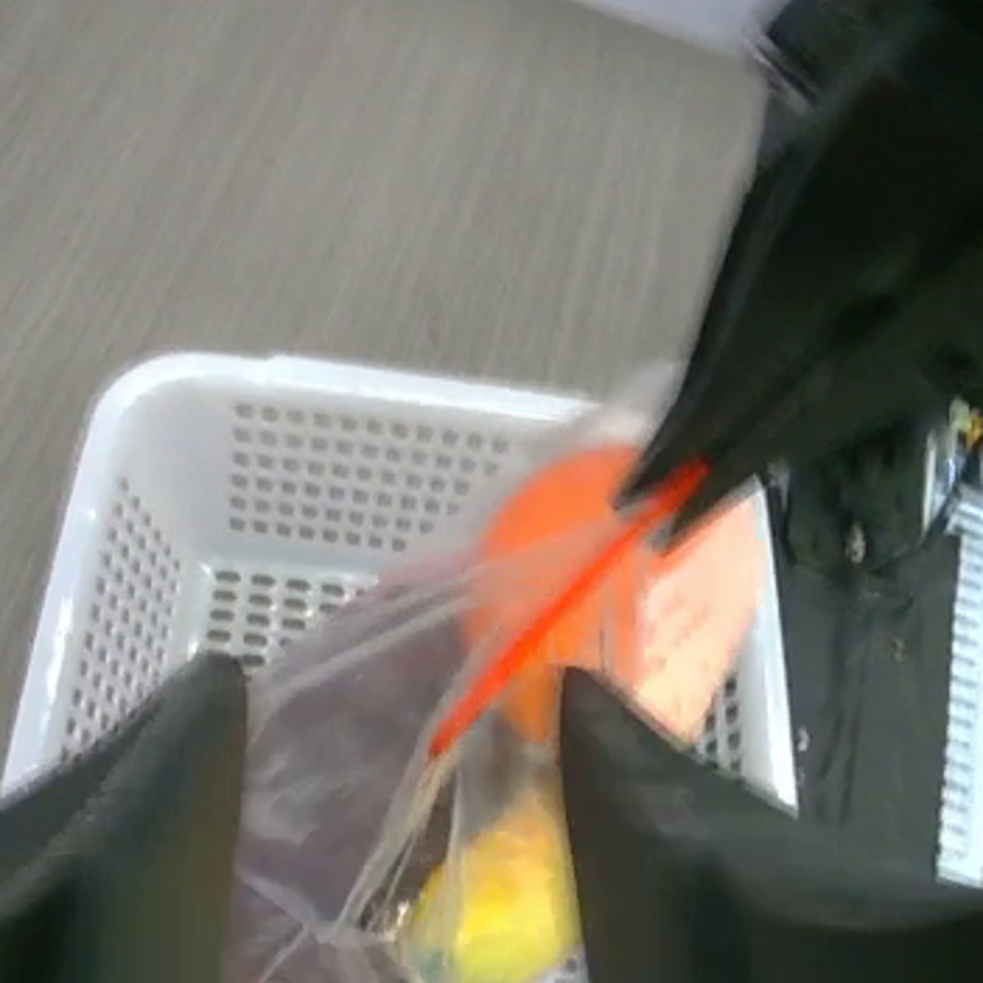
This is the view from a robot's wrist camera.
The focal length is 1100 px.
Input: What left-right shift would put the TCP in line with the curved yellow banana seen at [491, 925] in cm? A rough figure will do.
Output: right by 2
Input: If the hand keeps moving straight where it points, how far until the fingertips are level with the curved yellow banana seen at [491, 925] in cm? A rough figure will do. Number only.
Output: 1
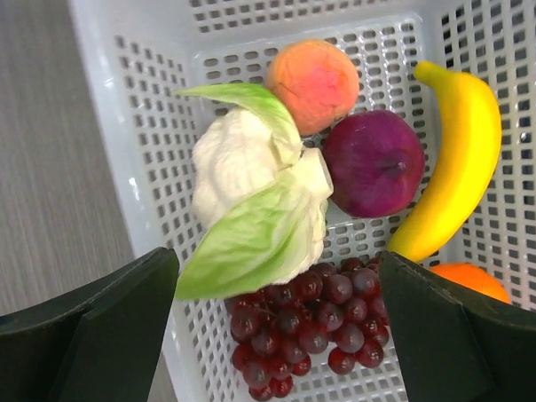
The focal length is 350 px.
Input: What left-right shift would put the TCP in line with the yellow banana seen at [470, 148] in cm? A rough figure will do.
Output: right by 13
Input: If the hand keeps moving straight where it points, how far until the fingertips are level with the yellow banana seen at [470, 148] in cm? A rough figure will do. Number only.
Output: 10
